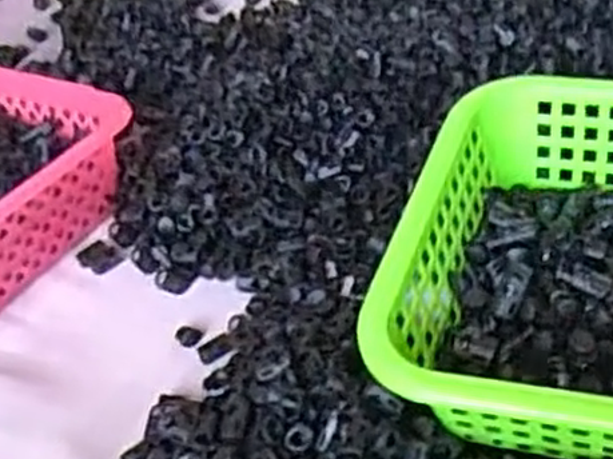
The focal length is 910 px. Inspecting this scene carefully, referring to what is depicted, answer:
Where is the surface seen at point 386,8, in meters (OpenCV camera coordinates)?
(0.063, -0.170, 0.710)

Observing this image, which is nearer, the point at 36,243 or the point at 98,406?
the point at 98,406

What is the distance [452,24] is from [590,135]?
169 millimetres

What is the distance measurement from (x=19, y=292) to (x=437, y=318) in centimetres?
30.2

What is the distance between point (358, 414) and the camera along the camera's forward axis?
1.388ft

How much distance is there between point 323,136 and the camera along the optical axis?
637mm

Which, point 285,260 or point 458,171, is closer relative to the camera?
point 458,171

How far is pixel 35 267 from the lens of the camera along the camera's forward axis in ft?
2.024

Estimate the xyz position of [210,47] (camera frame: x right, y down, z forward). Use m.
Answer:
(-0.082, -0.160, 0.830)

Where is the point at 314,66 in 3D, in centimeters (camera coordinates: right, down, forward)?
(0.8, -12.0, 68.3)

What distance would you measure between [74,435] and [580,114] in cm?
31.9

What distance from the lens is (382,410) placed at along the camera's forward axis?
1.392ft

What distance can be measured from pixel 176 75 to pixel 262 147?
19.7 centimetres

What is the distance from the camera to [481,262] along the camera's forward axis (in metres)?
0.451

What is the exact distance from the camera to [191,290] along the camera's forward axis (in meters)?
0.578

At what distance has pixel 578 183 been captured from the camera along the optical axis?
20.00 inches

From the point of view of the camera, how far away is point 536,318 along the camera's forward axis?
0.420 m

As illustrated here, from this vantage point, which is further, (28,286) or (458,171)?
(28,286)

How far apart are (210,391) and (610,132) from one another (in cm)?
25.7

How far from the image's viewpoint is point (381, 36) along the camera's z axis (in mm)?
669

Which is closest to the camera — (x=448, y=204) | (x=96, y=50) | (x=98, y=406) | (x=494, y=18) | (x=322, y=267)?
(x=448, y=204)

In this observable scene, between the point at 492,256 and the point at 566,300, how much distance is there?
48mm

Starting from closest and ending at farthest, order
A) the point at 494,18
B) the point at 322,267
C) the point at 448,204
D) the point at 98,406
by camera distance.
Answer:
the point at 448,204 → the point at 98,406 → the point at 322,267 → the point at 494,18
